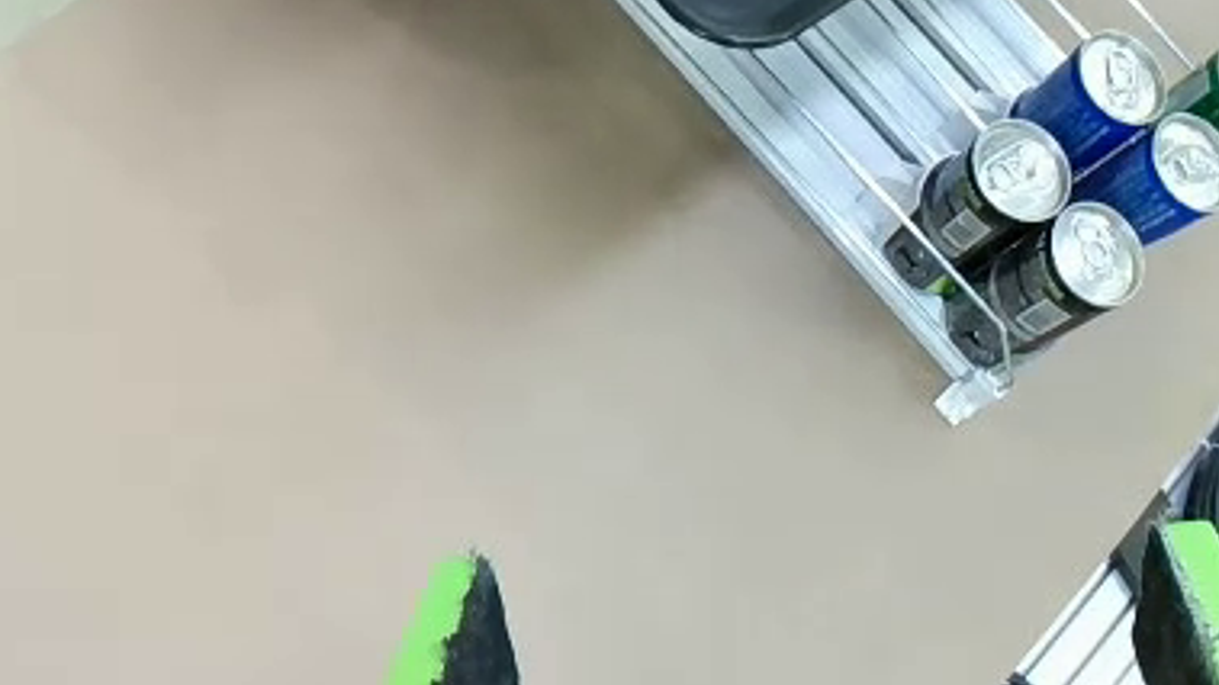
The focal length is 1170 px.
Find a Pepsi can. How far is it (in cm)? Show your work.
Pixel: (1175, 178)
Edges: (1132, 144), (1188, 219)
Apparent span = √((1188 - 1132)² + (219 - 144)²) = 94 px
Physical span ≈ 4.6 cm
Depth = focal length × physical span / apparent span = 1170 × 4.6 / 94 = 57.3 cm
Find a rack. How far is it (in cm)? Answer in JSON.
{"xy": [889, 85], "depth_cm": 67.1}
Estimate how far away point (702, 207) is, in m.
0.618
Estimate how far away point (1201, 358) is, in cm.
68.1
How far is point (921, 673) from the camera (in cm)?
56.6
